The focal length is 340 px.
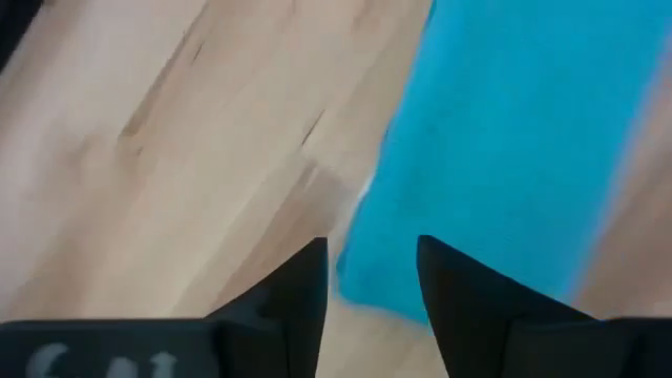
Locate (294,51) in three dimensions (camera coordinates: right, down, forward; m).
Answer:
(-0.023, -0.073, 0.176)

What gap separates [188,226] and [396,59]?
5.54 inches

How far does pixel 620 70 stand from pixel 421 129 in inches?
3.42

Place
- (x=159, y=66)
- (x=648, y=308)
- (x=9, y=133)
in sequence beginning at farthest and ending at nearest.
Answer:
(x=9, y=133) > (x=159, y=66) > (x=648, y=308)

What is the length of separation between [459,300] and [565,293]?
0.345ft

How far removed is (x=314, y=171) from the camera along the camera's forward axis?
173 mm

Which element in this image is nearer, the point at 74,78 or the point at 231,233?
the point at 231,233

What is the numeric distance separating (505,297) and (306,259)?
0.046 m

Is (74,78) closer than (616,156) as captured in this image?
No

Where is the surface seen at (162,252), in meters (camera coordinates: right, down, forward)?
(-0.100, 0.033, 0.190)

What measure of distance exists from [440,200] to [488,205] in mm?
22

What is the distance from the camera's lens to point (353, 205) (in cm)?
16.8

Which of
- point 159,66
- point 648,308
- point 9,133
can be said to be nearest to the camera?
point 648,308

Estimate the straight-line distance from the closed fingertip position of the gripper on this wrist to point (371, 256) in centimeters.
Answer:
5.8

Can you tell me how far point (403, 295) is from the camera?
0.162 m

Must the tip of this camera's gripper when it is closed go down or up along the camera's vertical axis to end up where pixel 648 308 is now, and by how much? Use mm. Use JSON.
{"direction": "down", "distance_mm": 29}

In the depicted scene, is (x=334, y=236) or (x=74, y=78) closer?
(x=334, y=236)

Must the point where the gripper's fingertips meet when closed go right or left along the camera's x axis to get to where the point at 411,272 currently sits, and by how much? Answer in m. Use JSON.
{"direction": "right", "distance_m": 0.024}

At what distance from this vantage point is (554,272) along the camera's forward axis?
0.149 m

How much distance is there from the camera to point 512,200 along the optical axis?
0.153 m

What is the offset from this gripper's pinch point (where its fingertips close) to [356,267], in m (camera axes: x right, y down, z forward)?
(-0.002, 0.017, 0.058)

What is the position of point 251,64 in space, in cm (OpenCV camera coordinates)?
(-4.7, -6.9, 18.1)

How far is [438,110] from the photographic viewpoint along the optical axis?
16.1cm

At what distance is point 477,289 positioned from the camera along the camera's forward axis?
6.9cm

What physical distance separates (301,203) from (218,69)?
0.087 metres

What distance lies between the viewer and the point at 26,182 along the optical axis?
0.211 meters

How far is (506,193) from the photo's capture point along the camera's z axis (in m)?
0.154
